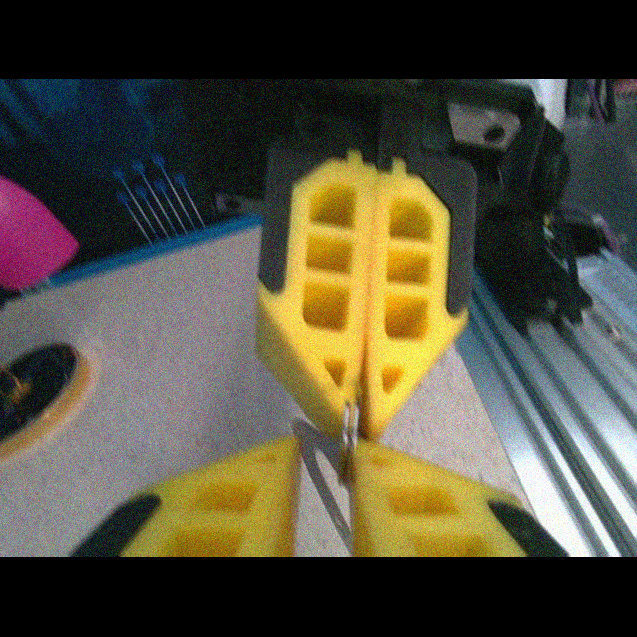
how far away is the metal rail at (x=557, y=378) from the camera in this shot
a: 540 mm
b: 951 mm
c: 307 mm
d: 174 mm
c

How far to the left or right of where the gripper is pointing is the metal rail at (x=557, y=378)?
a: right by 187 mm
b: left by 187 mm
a

